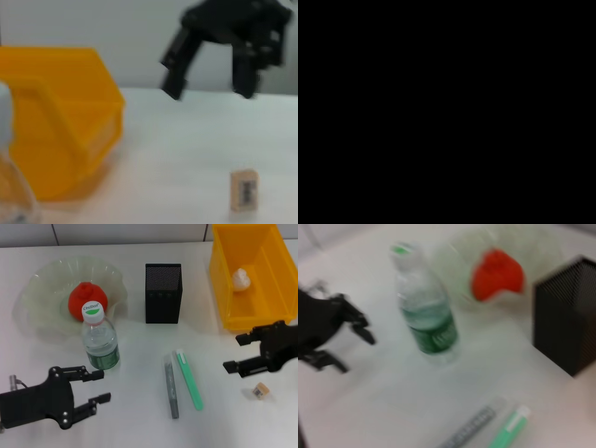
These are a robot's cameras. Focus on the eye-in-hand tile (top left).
The breadth of the eraser at [243, 190] is about 23 millimetres.
The length of the eraser at [243, 190] is about 37 millimetres.
From where the picture was taken, the eraser at [243, 190] is about 438 millimetres away.
